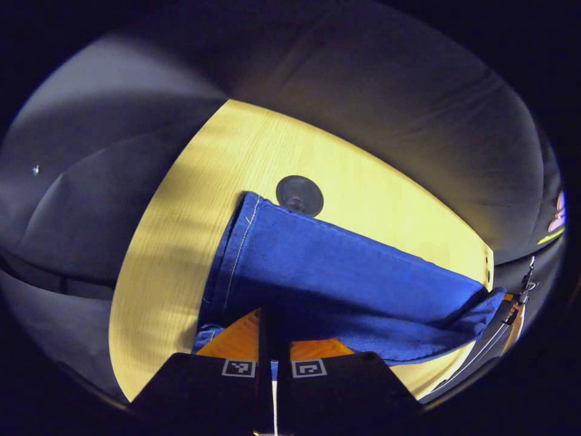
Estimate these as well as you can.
Which has the larger distance to the camera, pixel (234, 132) or pixel (210, 223)? -> pixel (234, 132)
Nearer to camera: pixel (201, 83), or the pale yellow wood-grain tabletop located at (173, 243)? -> the pale yellow wood-grain tabletop located at (173, 243)
What depth does the camera see pixel (267, 293) at? -> 12.9 centimeters
Range to pixel (286, 124)? -> 19.3 centimeters
From where the camera stands, is pixel (157, 329) or pixel (190, 178) closer? -> pixel (157, 329)
